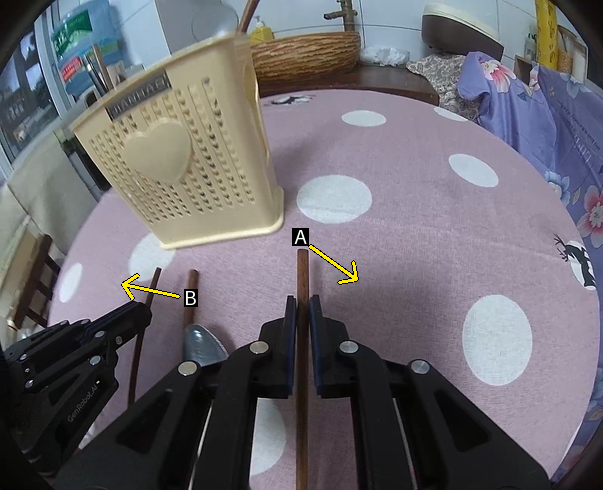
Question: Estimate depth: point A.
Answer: Roughly 6.2 in from the viewpoint.

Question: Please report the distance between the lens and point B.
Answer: Estimated at 7.3 in.

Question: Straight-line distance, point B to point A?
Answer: ~8.9 in

